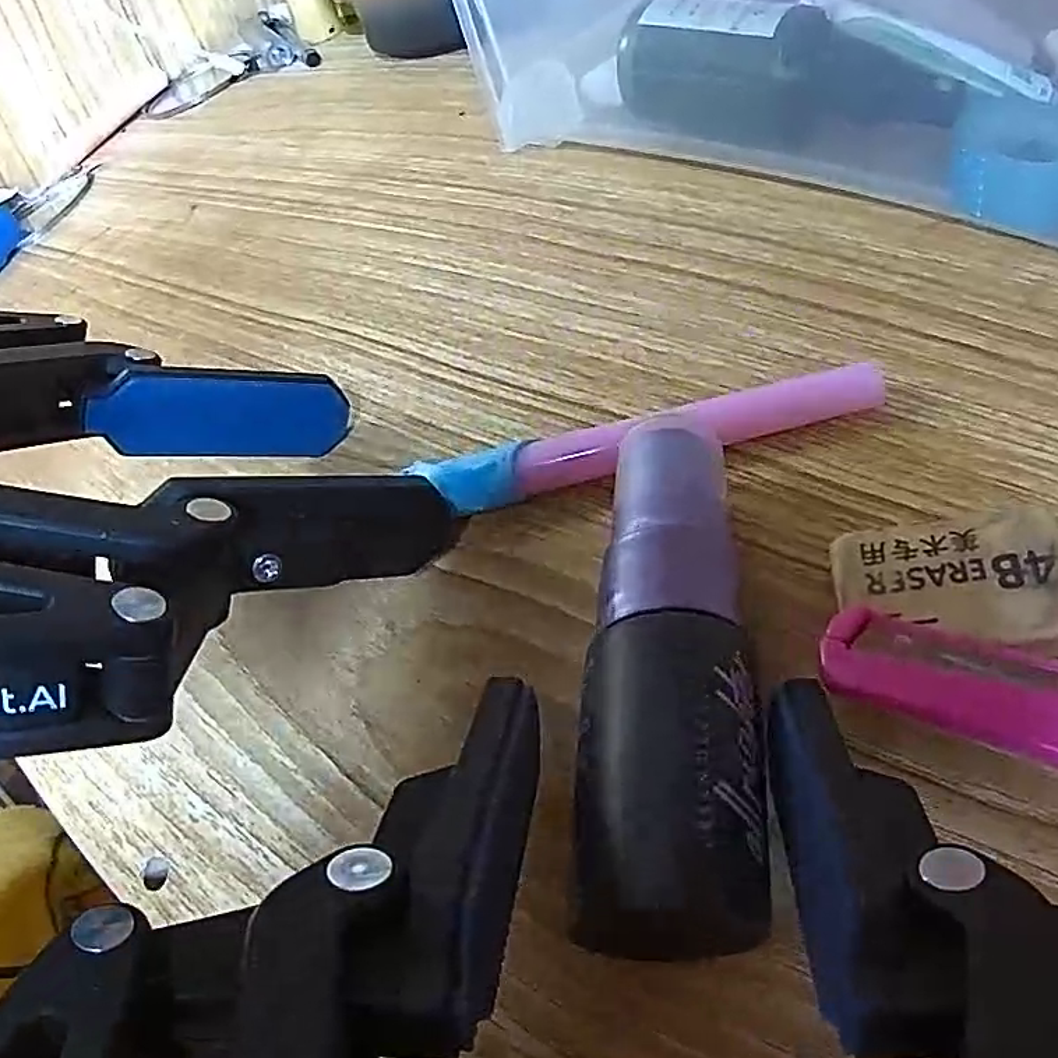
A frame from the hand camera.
With the gripper opened to 1 cm, will the dark purple spray bottle fit between the fingers? Return JSON. -> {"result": false}
Of the tan eraser and the dark purple spray bottle, which one is farther from the camera? Return JSON. -> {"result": "tan eraser"}
Judging from the image, how far is the dark purple spray bottle at (669, 687) from the tan eraser at (962, 568)? [centimetres] Roughly is fine. Return JSON. -> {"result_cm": 5}
